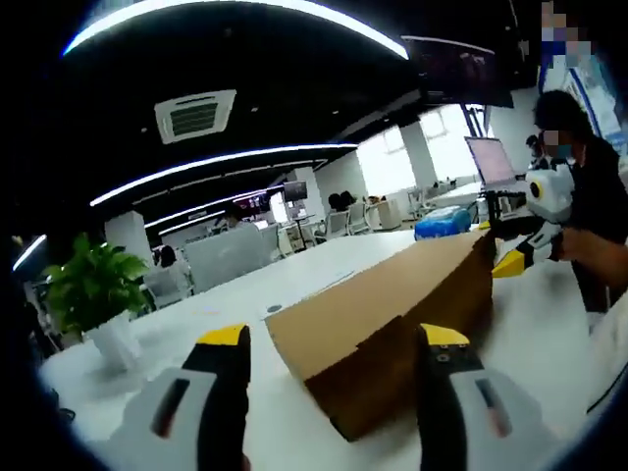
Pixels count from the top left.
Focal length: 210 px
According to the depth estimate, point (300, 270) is 0.774 metres from the camera.
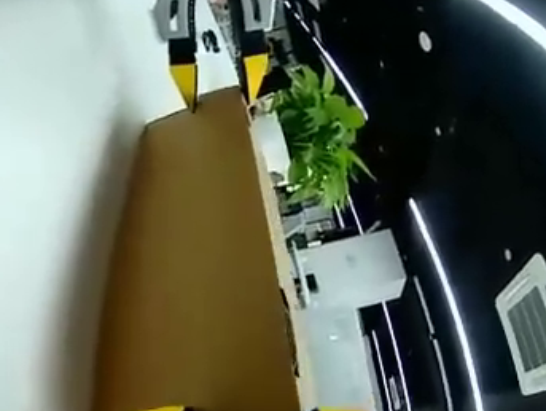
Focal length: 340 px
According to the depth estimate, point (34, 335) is 0.106 metres from the camera.
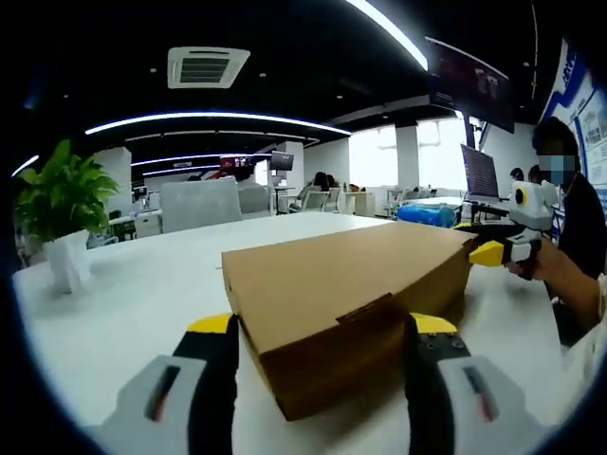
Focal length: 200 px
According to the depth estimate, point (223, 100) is 2.883 metres from the camera.
